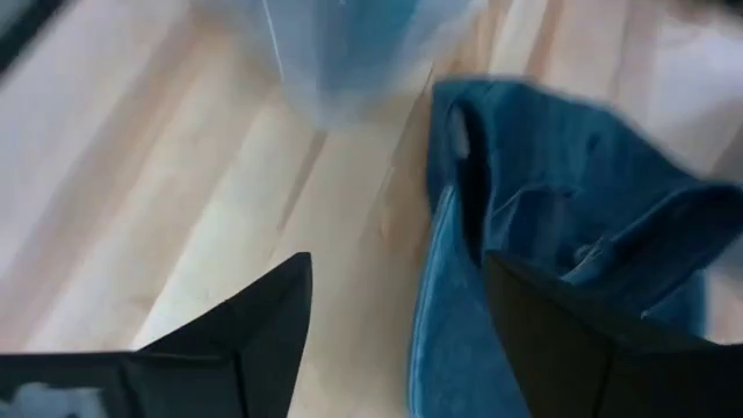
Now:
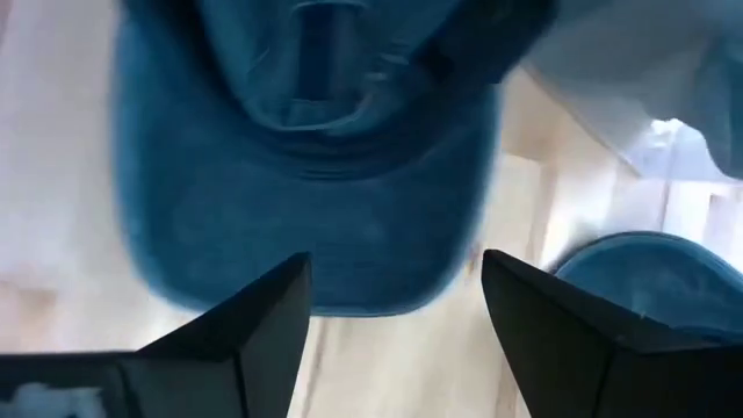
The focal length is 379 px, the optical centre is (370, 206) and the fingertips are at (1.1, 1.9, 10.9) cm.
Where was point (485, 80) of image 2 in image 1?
[695, 265]
